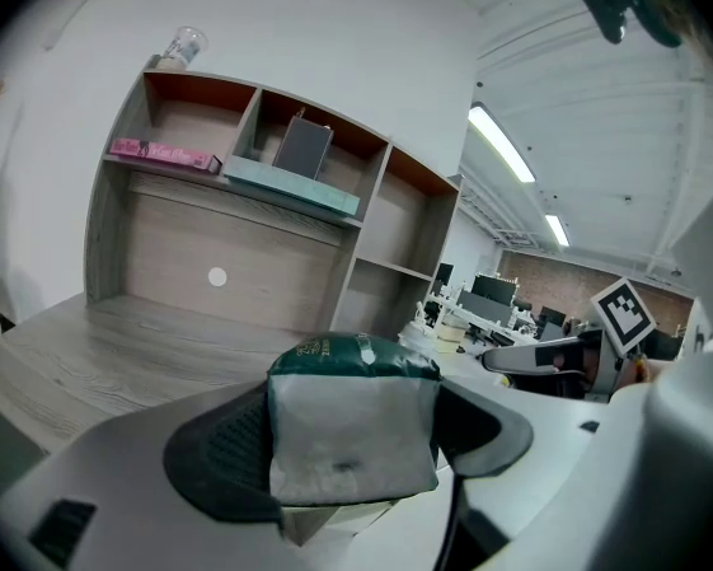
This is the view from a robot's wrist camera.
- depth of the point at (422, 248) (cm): 59
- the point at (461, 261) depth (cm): 427
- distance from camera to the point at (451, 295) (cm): 279
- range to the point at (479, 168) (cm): 229
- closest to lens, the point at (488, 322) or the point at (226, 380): point at (226, 380)
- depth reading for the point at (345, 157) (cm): 48
